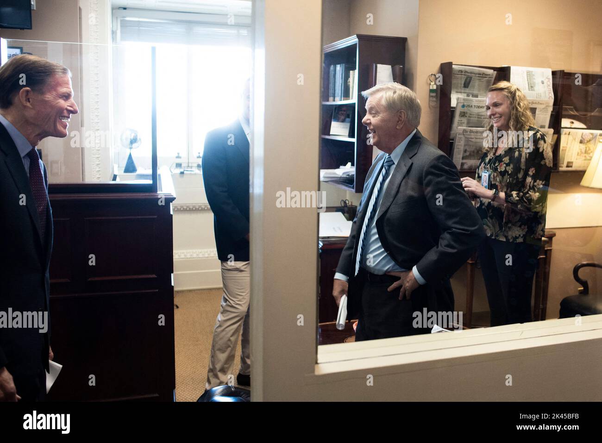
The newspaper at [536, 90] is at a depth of 4663 millimeters.
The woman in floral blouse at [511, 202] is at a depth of 4580 millimeters.
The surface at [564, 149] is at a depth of 4786 millimeters.
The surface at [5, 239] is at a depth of 4518 millimeters.
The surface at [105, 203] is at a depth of 6316 millimeters.
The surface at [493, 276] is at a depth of 4622 millimeters.
